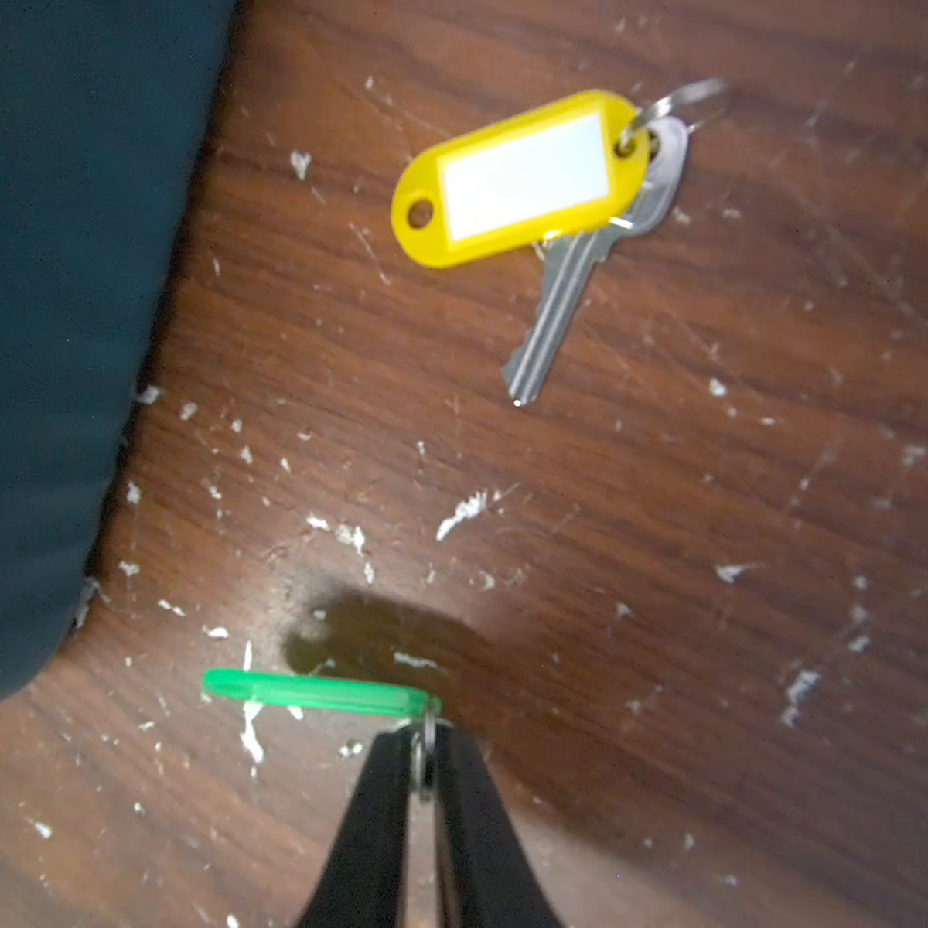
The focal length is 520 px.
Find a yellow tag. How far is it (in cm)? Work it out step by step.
Position in the image: (532, 179)
Edges: (498, 123), (540, 240)
Size in pixels = sqrt((540 - 498)**2 + (240 - 123)**2) = 124 px
Physical size ~ 2.2 cm
Distance = focal length * physical size / size in pixels = 520 * 2.2 / 124 = 9.2 cm
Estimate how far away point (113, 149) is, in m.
0.095
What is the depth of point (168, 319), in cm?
12.7
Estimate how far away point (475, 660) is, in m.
0.108
